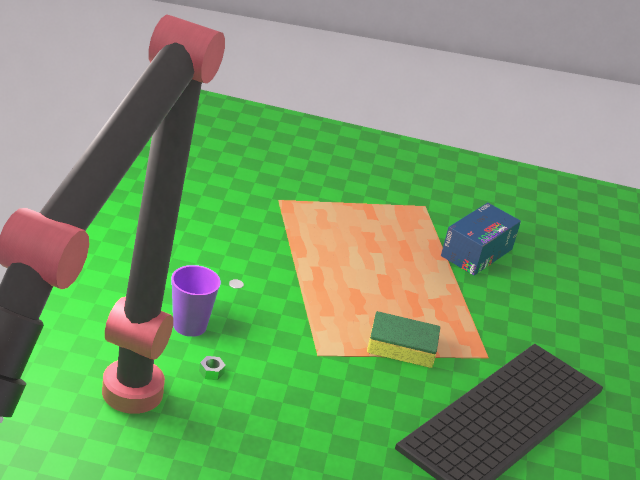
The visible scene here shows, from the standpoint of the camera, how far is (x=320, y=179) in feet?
7.579

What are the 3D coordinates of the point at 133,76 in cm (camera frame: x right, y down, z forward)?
(-65.4, -57.3, 437.1)

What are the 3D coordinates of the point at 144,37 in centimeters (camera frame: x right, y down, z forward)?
(-65.1, -75.1, 462.8)

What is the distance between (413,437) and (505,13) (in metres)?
3.358

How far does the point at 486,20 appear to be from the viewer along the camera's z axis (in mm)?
4873

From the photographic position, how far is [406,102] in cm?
454.6

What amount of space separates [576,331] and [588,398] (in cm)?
18.1

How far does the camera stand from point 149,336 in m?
1.654

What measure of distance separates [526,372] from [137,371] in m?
0.606

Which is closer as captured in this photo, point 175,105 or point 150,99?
point 150,99

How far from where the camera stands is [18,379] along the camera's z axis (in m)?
1.301

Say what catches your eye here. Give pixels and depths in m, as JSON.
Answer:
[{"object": "box", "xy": [480, 238], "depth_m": 2.115}, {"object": "keyboard", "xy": [500, 418], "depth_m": 1.822}]

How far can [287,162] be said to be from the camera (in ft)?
7.678

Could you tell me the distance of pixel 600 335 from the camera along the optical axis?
2.056 metres

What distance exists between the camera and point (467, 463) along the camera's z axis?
68.30 inches

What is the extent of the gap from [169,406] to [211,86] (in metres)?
2.768

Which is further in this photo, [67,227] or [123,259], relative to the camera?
[123,259]
